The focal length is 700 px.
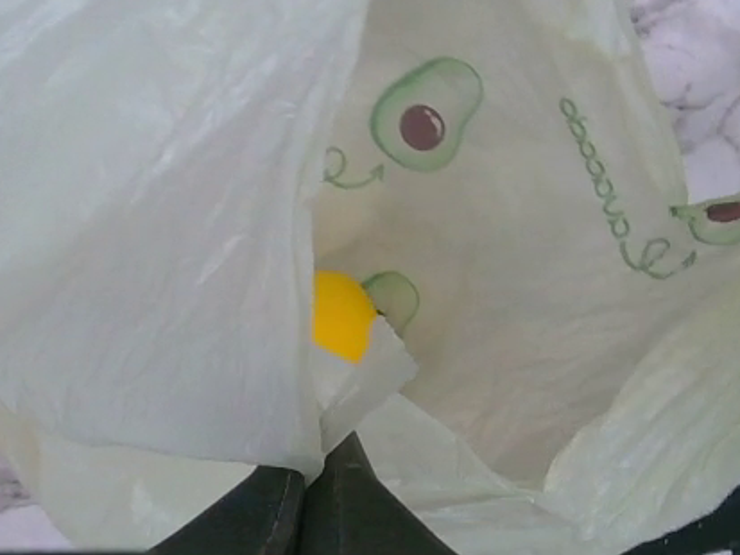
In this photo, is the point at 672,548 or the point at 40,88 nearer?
the point at 40,88

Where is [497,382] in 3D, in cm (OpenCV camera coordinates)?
(6.7, 5.6, 37.1)

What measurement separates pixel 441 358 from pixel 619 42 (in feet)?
0.57

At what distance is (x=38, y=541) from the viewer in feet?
1.42

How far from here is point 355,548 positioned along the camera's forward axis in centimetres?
7.8

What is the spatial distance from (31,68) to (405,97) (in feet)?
0.54

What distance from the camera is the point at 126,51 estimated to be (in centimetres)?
28.1

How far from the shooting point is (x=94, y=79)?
0.28 m

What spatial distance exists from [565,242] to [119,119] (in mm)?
218

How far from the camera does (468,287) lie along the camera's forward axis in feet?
1.23

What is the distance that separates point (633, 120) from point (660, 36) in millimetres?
50

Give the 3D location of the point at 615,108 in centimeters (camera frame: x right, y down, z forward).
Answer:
(11.6, -7.9, 34.2)

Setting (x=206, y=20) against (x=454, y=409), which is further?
(x=454, y=409)

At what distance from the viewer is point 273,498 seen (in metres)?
0.10

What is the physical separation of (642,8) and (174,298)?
0.26m

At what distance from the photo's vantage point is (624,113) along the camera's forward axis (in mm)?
342

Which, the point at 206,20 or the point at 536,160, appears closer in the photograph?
the point at 206,20

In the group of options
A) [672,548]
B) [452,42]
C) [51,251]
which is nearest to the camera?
[51,251]

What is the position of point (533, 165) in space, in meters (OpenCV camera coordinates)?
(0.080, -0.055, 0.356)

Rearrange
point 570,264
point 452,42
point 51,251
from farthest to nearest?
1. point 570,264
2. point 452,42
3. point 51,251

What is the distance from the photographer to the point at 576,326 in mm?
368

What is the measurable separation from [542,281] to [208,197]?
0.587ft

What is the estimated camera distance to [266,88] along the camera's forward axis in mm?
289
